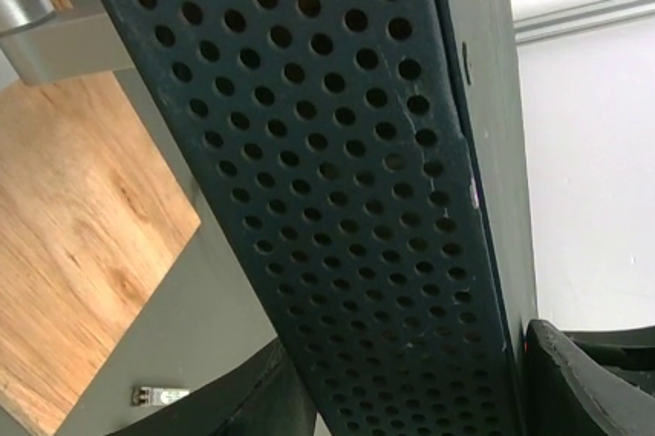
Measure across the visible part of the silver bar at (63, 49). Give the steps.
Physical size ≈ 3.1 cm
Edges: (57, 14), (69, 77)
Size in the image = √((69 − 57)² + (77 − 14)²) = 64 px
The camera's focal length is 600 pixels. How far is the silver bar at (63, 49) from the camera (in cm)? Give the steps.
Depth = focal length × physical size ÷ size in the image = 600 × 3.1 ÷ 64 = 29.1 cm
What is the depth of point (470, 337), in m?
0.108
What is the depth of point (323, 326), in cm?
10.9
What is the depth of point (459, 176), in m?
0.085
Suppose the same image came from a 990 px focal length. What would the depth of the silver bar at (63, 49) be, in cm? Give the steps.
Depth = focal length × physical size ÷ size in the image = 990 × 3.1 ÷ 64 = 48.0 cm
